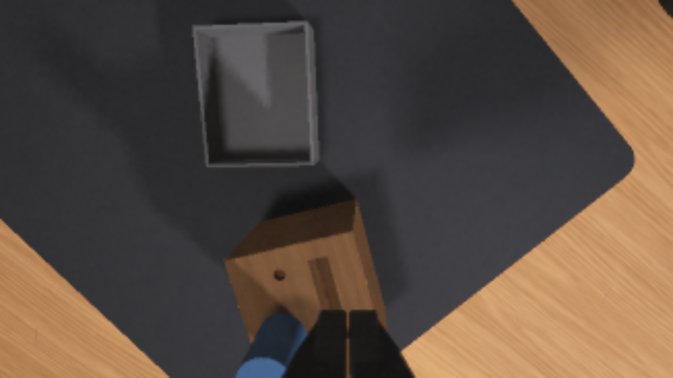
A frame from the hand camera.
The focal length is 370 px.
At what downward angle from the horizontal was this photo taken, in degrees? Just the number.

77

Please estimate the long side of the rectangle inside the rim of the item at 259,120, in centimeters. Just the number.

8

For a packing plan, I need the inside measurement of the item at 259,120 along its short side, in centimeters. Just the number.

6

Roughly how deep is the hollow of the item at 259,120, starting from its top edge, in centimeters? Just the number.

2

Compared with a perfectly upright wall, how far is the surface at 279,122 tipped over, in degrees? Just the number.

90

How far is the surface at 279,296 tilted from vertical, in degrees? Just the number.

90

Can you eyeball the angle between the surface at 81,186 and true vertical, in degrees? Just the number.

90

